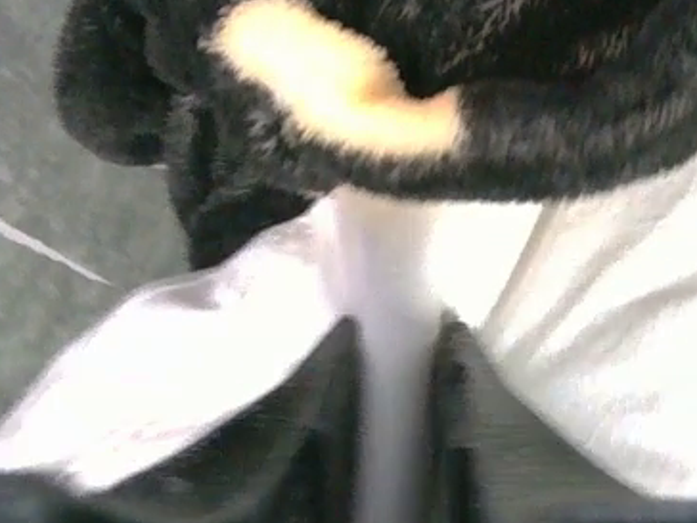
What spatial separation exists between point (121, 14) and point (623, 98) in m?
0.09

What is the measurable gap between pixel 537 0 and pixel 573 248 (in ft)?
0.17

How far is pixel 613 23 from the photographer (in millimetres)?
102

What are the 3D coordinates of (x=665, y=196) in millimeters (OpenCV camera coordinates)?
(56, -12, 142)

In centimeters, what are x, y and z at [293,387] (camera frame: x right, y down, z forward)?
(-0.7, 1.6, 10.8)

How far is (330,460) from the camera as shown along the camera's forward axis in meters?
0.09

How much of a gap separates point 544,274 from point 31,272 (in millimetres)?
231

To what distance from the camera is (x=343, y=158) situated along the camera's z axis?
108 millimetres

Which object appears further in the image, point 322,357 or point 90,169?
point 90,169

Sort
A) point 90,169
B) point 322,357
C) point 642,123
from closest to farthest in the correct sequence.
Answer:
point 642,123 < point 322,357 < point 90,169

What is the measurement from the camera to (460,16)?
0.11 m

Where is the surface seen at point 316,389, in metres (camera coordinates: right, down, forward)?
(-0.004, 0.016, 0.106)

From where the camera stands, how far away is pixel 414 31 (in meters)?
0.11

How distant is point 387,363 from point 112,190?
0.21 meters

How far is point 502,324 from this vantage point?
14.5 centimetres

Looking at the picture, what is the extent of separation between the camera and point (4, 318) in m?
0.32

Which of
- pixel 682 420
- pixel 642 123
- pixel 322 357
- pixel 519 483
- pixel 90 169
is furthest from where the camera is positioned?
pixel 90 169

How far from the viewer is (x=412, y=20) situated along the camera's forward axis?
112 millimetres

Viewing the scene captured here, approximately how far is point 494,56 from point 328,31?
0.02m

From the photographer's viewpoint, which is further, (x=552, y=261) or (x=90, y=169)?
(x=90, y=169)

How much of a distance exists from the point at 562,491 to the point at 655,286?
0.08 meters

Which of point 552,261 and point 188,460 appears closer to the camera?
point 188,460

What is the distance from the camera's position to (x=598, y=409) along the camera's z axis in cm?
14.1
